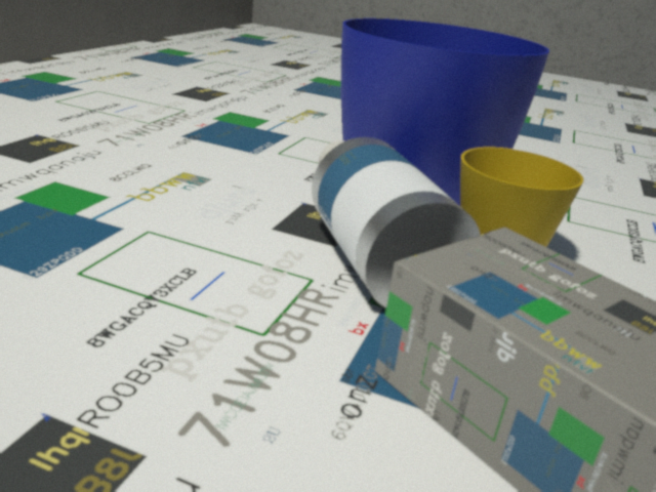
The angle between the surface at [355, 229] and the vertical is 14°.
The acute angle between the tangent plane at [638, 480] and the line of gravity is 0°.
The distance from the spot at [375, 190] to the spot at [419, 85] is 5.1 inches.
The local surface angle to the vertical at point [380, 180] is 64°.
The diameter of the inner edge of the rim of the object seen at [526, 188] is 2.8 inches.
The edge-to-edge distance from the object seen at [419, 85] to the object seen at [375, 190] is 0.9 inches.
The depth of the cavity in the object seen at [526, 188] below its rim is 2.1 inches.
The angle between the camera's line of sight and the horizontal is 27°.
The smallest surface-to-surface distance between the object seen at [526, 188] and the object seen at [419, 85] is 1.1 inches.
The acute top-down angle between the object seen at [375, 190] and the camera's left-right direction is 73°.
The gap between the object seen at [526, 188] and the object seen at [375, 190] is 0.9 inches.
